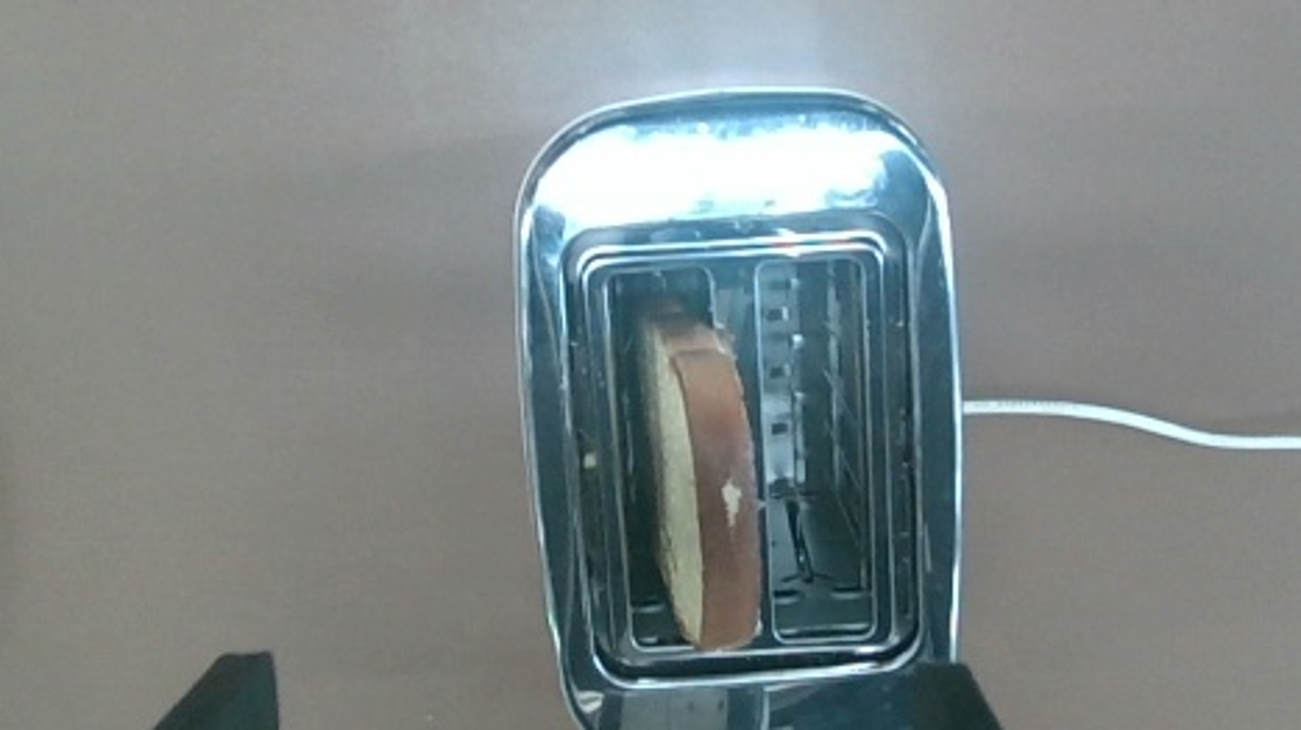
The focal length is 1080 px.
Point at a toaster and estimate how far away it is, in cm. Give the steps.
Location: (862, 711)
Endpoints: (528, 444), (959, 417)
Span in pixels = sqrt((959 - 528)^2 + (444 - 417)^2) = 432 px
Actual span ≈ 15.3 cm
Depth = focal length * actual span / span in pixels = 1080 * 15.3 / 432 = 38.2 cm
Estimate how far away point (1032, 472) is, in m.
0.57
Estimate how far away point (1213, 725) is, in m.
0.59
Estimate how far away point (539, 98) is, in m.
0.54
